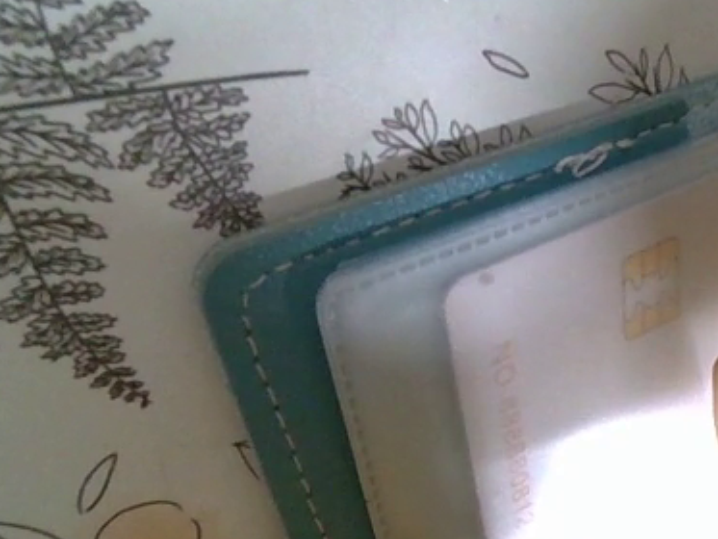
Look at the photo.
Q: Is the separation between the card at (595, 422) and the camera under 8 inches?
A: yes
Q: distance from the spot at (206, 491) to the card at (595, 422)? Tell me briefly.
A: Close to 1.8 inches.
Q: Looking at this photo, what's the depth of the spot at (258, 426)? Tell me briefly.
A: Close to 3.0 inches.
